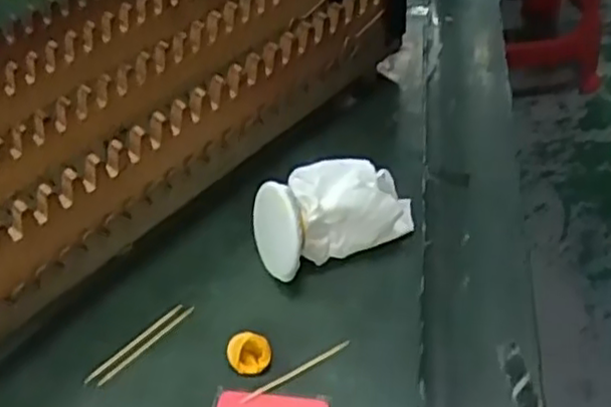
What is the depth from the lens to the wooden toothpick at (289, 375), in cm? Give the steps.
Edge pixels: (241, 402), (349, 343)
Real span across the line of sight ≈ 6.1 cm
Span in pixels = √((349 − 241)² + (402 − 343)²) = 123 px
Focal length ≈ 710 px
Distance = focal length × real span / span in pixels = 710 × 6.1 / 123 = 35.2 cm
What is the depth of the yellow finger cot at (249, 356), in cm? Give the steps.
Edge pixels: (226, 353), (272, 353)
Real span across the line of sight ≈ 2.3 cm
Span in pixels = 272 − 226 = 46 px
Distance = focal length × real span / span in pixels = 710 × 2.3 / 46 = 35.5 cm
